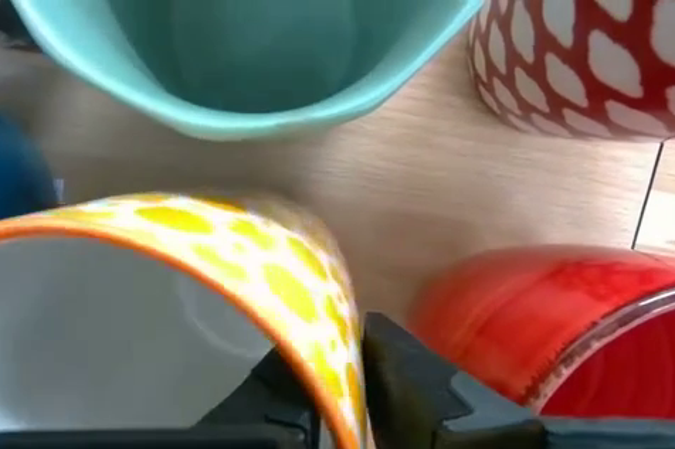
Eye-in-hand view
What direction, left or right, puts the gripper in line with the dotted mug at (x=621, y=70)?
right

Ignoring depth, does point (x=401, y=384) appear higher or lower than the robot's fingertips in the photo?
lower

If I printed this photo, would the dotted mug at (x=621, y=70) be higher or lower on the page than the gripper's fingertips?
higher

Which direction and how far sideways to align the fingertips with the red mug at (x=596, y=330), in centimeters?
right: 4.0 centimeters

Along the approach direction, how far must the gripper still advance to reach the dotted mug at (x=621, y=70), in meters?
roughly 0.007 meters

